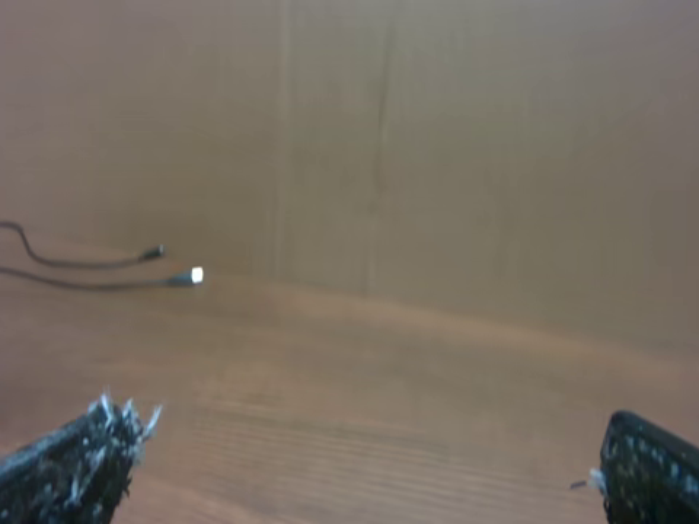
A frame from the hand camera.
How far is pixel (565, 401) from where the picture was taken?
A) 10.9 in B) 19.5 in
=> B
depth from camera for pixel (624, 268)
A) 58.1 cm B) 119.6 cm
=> A
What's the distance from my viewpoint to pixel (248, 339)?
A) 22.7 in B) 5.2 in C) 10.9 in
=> A
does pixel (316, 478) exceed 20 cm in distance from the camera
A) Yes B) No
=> A
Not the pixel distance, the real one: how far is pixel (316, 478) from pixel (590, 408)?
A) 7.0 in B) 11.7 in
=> B
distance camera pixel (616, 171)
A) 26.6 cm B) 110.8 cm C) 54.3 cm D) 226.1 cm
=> C
